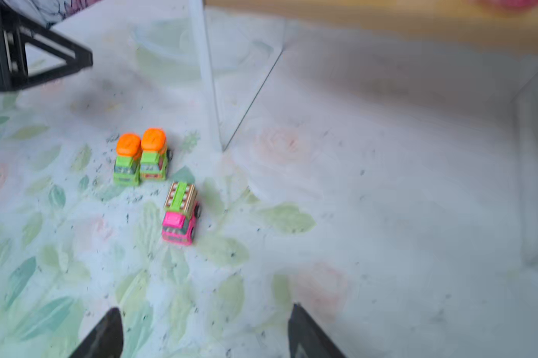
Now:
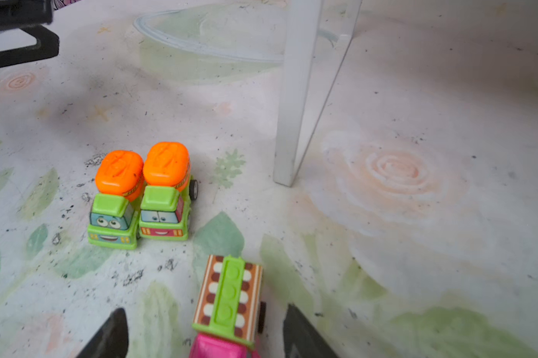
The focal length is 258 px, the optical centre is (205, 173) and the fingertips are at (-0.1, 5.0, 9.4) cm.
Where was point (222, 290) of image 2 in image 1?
[176, 194]
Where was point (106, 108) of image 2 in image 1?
[115, 104]
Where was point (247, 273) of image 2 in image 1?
[187, 187]
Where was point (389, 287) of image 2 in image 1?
[261, 198]
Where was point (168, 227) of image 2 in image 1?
[155, 173]
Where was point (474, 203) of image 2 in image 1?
[315, 158]
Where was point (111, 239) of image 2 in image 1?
[126, 179]
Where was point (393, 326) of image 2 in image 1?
[258, 214]
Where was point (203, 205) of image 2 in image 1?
[175, 162]
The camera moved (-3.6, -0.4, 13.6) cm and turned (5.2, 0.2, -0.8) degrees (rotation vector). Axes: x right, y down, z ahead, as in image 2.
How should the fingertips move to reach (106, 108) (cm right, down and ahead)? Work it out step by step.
In image 1: (115, 104)
Lens distortion: small, but non-square pixels can throw off triangulation
Depth: about 24.9 cm
Right of the camera: about -9.6 cm
Down from the camera: about -5.9 cm
Offset = (right, down, depth) - fingertips = (-9.6, -5.9, 24.9) - (-0.1, 5.0, 9.4) = (-9.5, -10.9, 15.5) cm
Between the fingers? no
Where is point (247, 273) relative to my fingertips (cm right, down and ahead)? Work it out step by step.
In image 1: (187, 187)
Lens distortion: small, but non-square pixels can throw off triangulation
Depth: about 10.9 cm
Right of the camera: about 1.8 cm
Down from the camera: about 4.0 cm
Offset = (right, down, depth) - fingertips = (1.8, 4.0, 10.9) - (-0.1, 5.0, 9.4) = (1.9, -1.0, 1.5) cm
Between the fingers? no
